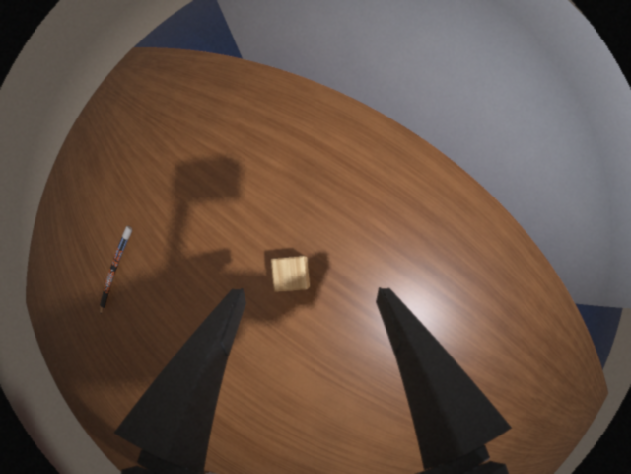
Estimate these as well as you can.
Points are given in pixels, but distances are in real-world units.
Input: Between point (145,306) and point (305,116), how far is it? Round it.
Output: approx. 27 cm
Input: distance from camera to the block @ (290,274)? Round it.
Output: approx. 15 cm
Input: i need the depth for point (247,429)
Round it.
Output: approx. 16 cm
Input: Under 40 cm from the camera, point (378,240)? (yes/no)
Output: yes
